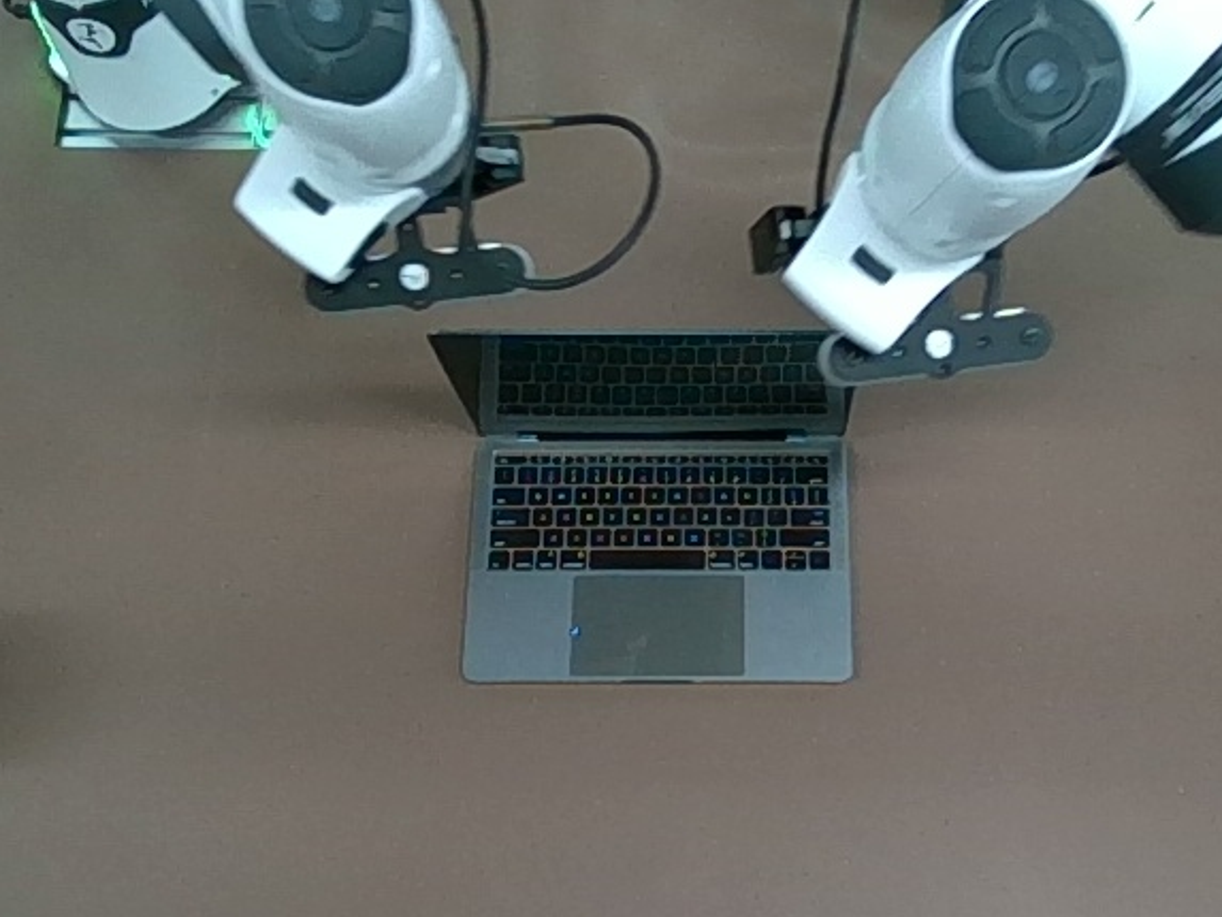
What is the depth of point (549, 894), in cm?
104.0
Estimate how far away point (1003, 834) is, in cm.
105.3
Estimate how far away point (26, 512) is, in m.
1.136
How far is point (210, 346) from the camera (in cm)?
118.6
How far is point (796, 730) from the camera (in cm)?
107.8
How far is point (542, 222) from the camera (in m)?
1.224
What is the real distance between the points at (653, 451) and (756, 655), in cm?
19.5
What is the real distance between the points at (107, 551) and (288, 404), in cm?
18.9
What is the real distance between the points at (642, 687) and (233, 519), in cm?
36.6
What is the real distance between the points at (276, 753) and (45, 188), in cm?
57.5
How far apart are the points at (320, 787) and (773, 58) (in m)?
0.758
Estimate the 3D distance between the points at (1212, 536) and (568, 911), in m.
0.596
